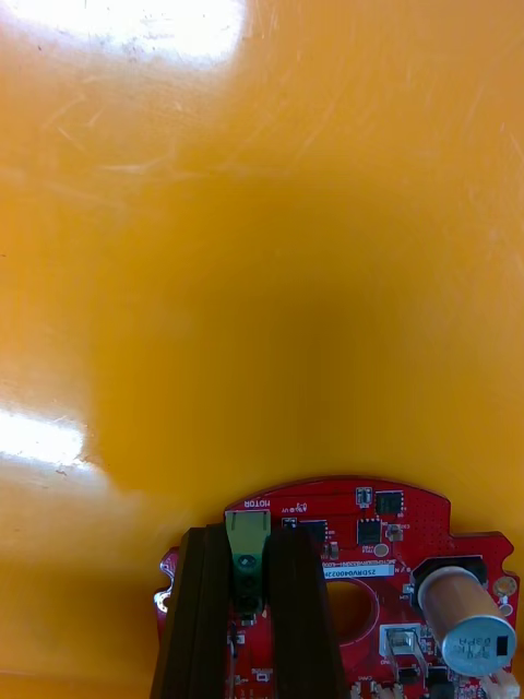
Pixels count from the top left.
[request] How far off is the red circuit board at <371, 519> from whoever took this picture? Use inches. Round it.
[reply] 4 inches or so.
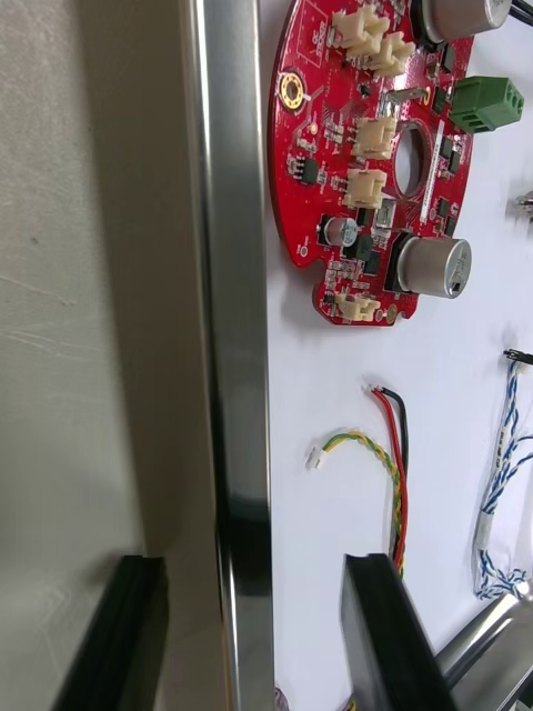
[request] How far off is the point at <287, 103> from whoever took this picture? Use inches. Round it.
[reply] 3 inches or so.
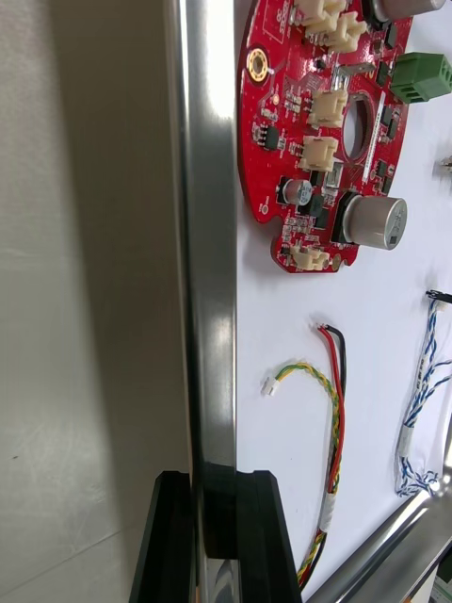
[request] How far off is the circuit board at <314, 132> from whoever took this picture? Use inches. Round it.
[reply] 5 inches or so.
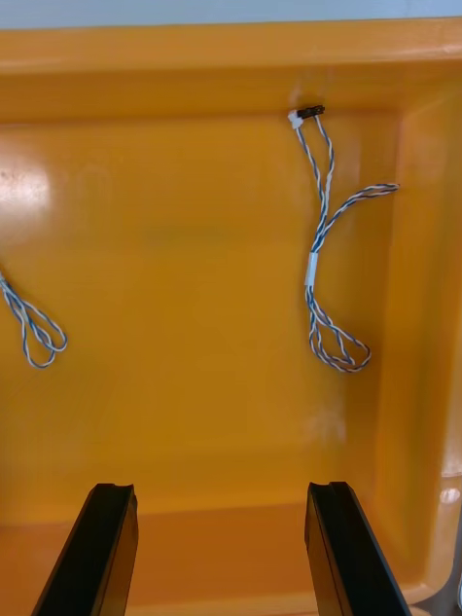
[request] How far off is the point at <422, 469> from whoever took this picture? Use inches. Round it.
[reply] 9 inches or so.
